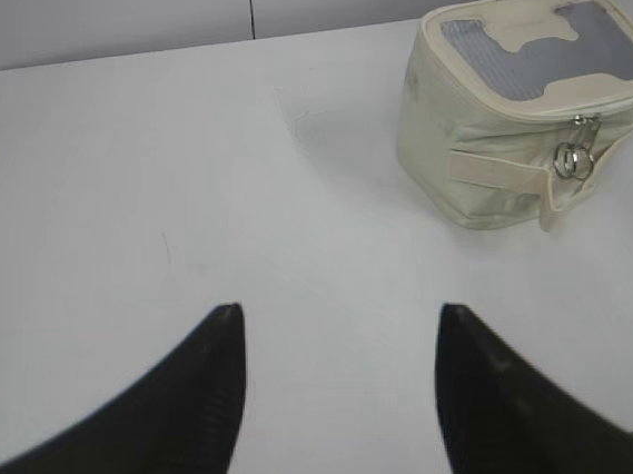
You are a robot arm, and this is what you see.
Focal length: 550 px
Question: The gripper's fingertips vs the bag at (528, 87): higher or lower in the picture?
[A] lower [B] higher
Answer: A

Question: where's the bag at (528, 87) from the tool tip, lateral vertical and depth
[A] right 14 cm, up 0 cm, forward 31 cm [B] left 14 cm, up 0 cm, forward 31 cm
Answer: A

